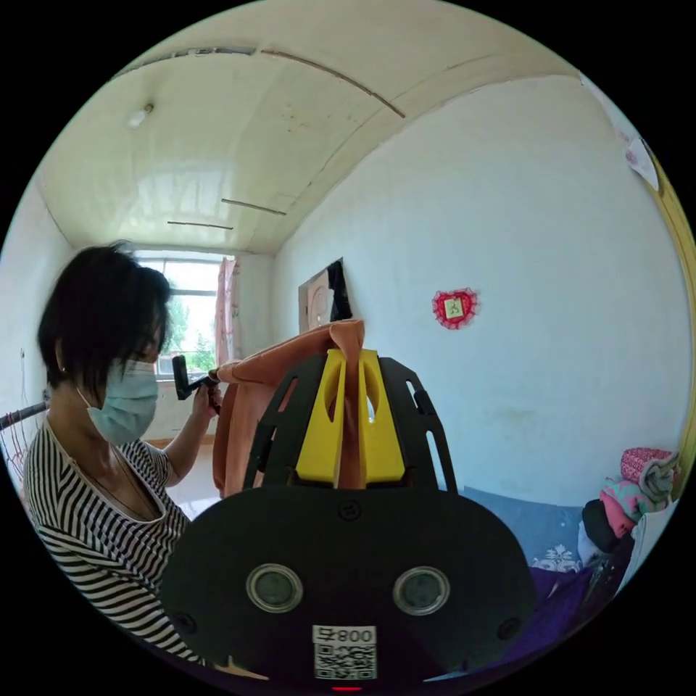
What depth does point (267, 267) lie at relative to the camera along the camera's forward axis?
420.6 cm

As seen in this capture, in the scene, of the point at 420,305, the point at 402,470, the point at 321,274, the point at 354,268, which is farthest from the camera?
the point at 321,274

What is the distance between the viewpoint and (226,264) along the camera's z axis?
3.635 metres

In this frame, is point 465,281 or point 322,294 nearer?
point 465,281

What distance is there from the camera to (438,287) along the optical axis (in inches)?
52.95

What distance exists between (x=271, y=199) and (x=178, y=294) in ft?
9.422

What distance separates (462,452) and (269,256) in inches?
197.95

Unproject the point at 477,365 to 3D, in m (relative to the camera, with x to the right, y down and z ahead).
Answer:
(0.813, 0.070, 1.160)

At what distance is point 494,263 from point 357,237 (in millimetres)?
1479

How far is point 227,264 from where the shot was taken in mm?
3641

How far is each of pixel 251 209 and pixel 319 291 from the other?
185.5 centimetres

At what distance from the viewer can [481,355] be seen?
1138 millimetres

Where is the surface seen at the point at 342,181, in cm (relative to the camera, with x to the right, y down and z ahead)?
(-11.3, -233.5, 216.7)

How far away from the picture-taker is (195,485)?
6.502 ft

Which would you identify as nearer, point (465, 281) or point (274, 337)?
point (465, 281)

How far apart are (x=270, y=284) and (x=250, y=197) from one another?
2.142 meters

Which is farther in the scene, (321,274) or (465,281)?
(321,274)

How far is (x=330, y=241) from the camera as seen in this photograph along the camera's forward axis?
243.9 centimetres

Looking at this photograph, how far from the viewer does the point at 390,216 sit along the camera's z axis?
1.618m

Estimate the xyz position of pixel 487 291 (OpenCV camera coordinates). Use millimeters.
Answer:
(856, -398, 1070)

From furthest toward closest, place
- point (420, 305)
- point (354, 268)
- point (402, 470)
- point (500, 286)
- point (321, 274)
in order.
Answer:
point (321, 274), point (354, 268), point (420, 305), point (500, 286), point (402, 470)

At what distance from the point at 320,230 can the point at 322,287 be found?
899 mm

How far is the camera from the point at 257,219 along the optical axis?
285.7 cm
